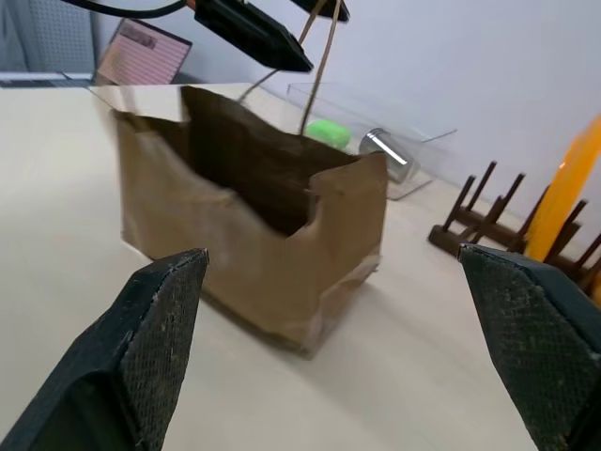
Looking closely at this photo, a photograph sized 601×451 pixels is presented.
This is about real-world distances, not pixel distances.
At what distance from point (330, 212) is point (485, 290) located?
12.4 cm

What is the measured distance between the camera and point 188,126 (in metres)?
0.292

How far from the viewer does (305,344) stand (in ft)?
0.822

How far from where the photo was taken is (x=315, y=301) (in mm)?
228

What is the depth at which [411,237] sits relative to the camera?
45.5 cm

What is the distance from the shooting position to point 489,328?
8.8 centimetres

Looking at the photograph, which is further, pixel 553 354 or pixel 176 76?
pixel 176 76

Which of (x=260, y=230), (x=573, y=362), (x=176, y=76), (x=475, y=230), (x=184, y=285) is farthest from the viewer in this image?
(x=176, y=76)

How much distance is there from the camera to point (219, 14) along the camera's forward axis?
223mm

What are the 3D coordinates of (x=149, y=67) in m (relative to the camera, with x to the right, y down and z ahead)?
(-0.357, -0.390, 0.900)

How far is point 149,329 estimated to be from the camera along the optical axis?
0.216ft

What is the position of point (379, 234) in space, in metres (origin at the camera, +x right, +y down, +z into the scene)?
(0.067, 0.007, 0.290)

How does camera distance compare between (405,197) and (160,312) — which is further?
(405,197)

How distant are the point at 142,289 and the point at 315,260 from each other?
0.483 feet

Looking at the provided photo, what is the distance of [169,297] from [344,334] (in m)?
0.234

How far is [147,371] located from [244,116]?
23.8cm

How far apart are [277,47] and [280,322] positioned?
0.175 metres

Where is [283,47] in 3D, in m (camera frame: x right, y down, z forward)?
(-0.007, -0.109, 0.224)

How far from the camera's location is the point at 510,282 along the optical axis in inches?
3.05

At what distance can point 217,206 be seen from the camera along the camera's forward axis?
22.2 centimetres

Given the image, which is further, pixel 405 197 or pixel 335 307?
pixel 405 197

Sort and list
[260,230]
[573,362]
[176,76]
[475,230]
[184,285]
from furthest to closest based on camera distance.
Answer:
[176,76] → [475,230] → [260,230] → [184,285] → [573,362]

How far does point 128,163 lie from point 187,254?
0.624 feet
